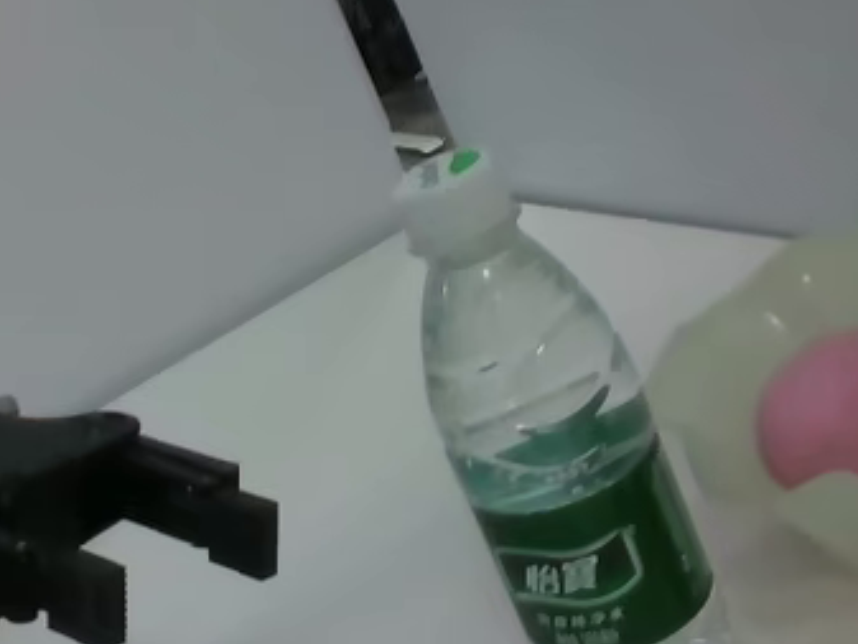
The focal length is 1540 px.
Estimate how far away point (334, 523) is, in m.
0.68
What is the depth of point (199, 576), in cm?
68.3
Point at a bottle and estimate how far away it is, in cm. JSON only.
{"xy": [558, 469], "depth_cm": 43.7}
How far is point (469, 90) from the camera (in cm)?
94.0
